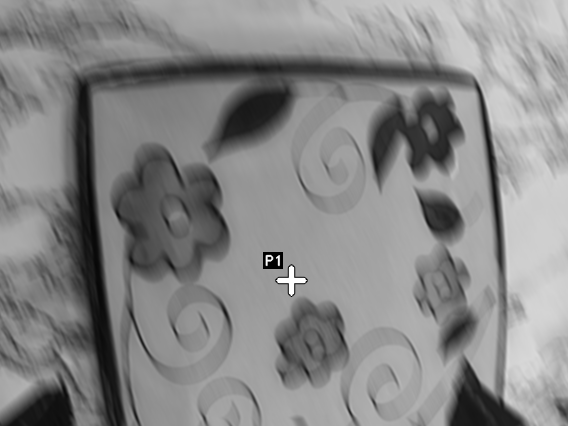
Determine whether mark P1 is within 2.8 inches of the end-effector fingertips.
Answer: nope
